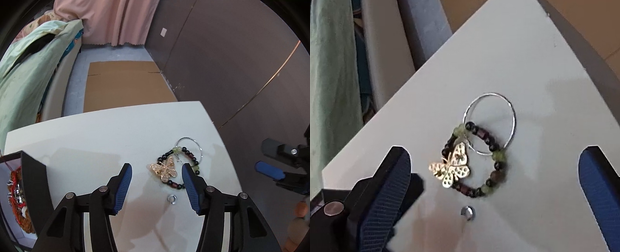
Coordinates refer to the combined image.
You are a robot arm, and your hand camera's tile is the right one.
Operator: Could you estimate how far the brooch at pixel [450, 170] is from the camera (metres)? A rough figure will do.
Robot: 0.25m
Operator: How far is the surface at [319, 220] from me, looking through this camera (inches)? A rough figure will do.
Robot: 3in
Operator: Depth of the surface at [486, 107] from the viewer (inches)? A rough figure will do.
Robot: 9in
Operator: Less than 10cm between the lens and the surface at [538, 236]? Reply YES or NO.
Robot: NO
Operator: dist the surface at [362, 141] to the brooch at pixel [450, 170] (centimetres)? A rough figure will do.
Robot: 17cm
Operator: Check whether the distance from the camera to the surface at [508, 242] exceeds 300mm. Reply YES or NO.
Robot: NO
